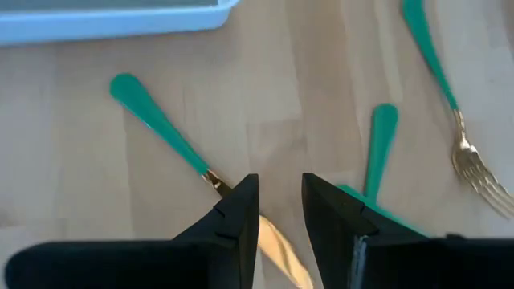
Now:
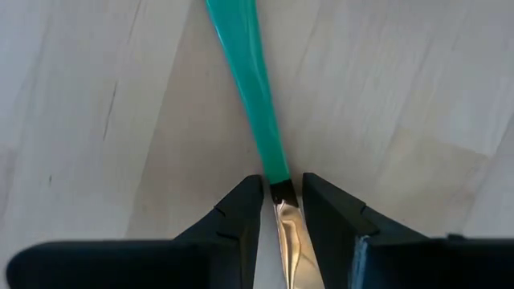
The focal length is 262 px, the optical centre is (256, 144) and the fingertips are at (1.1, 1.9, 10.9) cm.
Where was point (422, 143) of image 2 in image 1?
[262, 130]
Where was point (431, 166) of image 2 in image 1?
[273, 138]
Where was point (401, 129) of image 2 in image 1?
[249, 125]
